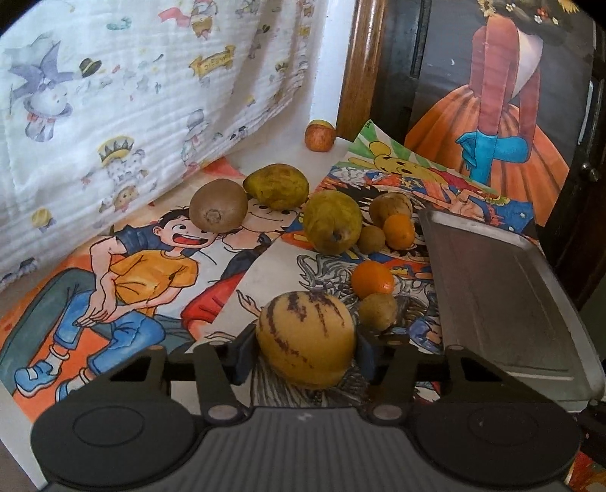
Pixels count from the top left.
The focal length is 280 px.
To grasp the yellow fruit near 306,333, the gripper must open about 1.8 inches.
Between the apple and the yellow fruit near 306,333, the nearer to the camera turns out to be the yellow fruit.
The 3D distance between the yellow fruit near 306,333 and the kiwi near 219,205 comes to 6.3 inches.
